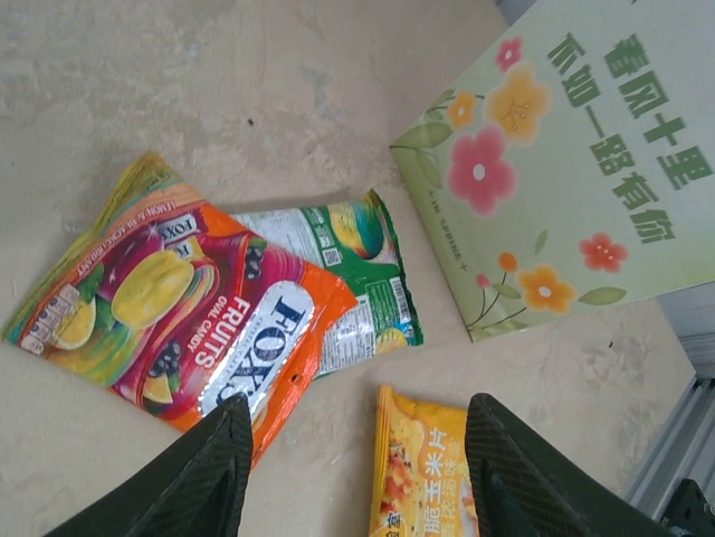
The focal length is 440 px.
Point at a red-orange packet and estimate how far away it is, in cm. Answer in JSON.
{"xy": [170, 304], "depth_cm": 24.5}
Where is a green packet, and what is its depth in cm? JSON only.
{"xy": [349, 239], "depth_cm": 32.9}
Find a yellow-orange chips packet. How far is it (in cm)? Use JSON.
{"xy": [422, 497], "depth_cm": 31.1}
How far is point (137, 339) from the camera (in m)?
0.241
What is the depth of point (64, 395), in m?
0.243
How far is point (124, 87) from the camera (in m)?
0.316
